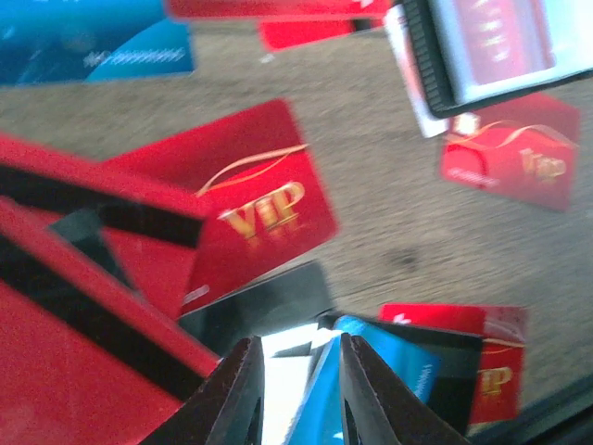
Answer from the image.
How far forward of the tool tip is the blue card at (407, 372), along the tool axis?
a. 2 centimetres
b. 4 centimetres
Answer: b. 4 centimetres
What is the up/down distance the TCP must travel in the tool frame to align with the blue card at (407, 372)?
a. 4 centimetres down
b. 4 centimetres up
Answer: a. 4 centimetres down
Give the lateral move that would center the gripper on the blue card at (407, 372).
a. 4 centimetres right
b. 4 centimetres left
Answer: a. 4 centimetres right
